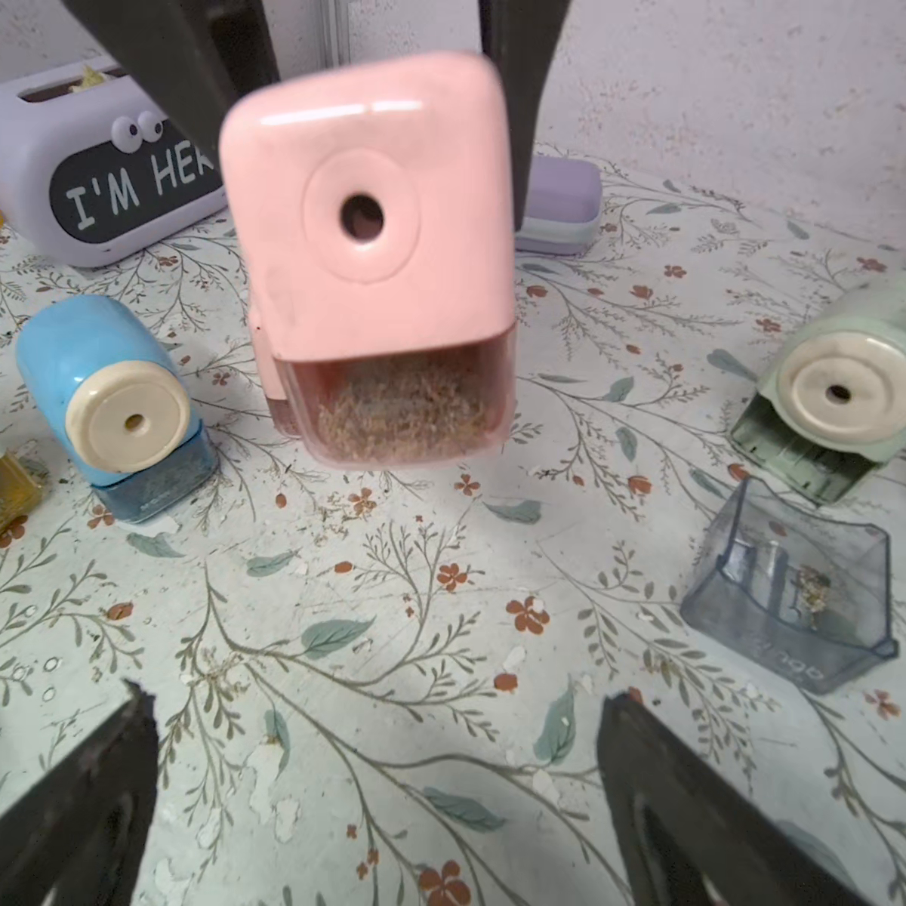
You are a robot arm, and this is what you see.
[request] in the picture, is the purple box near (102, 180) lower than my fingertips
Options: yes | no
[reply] no
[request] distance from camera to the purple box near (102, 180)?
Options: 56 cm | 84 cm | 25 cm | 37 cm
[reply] 37 cm
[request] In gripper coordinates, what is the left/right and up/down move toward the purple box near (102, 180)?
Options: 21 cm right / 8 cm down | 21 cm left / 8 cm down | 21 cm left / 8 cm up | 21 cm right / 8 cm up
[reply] 21 cm left / 8 cm up
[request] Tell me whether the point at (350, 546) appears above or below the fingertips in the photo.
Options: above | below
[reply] above
